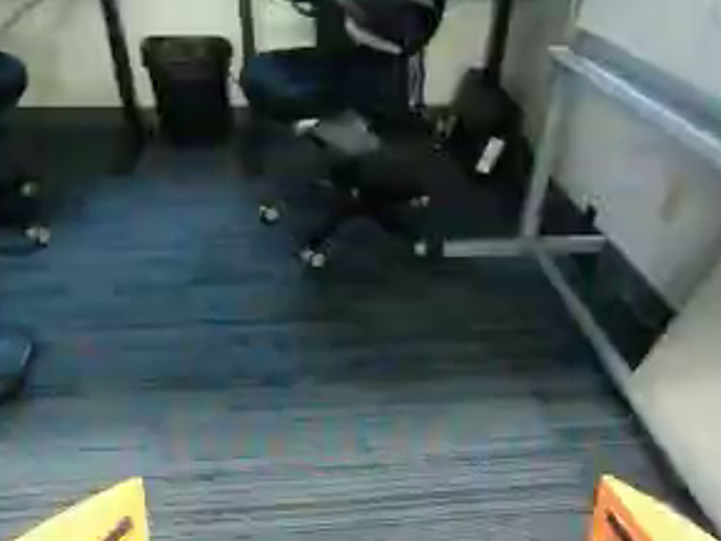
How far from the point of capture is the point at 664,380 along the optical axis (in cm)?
140.0

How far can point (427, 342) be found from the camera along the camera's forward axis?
1.66 meters

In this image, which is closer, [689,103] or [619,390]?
[689,103]

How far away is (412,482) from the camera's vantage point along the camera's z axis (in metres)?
1.24

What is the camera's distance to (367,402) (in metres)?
1.45

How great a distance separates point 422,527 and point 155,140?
237.4 centimetres

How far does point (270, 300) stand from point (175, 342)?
1.061ft

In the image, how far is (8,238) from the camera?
209.2 cm

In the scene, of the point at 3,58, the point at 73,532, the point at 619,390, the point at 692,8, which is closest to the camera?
the point at 73,532

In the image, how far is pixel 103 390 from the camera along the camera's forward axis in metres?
1.45

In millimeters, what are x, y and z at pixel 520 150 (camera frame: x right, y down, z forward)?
(697, -510, 2728)

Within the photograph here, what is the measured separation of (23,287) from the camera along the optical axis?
1.83m

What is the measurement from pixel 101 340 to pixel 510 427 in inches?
43.82

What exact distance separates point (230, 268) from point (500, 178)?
130.7 cm

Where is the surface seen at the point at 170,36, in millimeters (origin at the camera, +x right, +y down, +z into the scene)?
(-870, -1050, 2897)

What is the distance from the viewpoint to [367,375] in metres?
1.53

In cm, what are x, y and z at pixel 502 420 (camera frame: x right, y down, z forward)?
(34.4, 36.5, 141.1)

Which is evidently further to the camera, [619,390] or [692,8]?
[619,390]

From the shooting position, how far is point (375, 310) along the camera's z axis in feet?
5.87

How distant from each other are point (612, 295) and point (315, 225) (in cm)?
105.3

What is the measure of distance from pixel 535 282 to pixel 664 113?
0.83 metres

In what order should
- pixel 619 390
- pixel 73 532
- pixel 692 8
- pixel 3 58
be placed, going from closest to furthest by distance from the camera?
pixel 73 532, pixel 692 8, pixel 619 390, pixel 3 58
